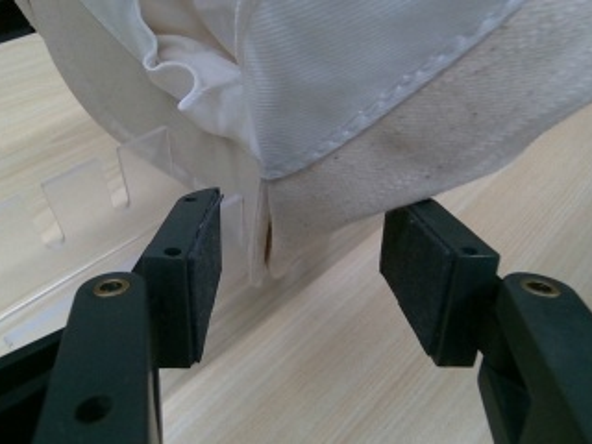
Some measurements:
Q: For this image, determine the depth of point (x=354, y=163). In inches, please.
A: Somewhere near 4.2 in.
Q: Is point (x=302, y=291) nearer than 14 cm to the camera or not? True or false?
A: false
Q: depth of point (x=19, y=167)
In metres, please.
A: Roughly 0.275 m.
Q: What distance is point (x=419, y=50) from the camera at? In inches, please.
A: That's 3.5 in.
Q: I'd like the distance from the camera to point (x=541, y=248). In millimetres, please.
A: I'd estimate 264 mm.
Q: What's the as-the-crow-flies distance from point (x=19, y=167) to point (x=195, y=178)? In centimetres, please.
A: About 15.5 cm.
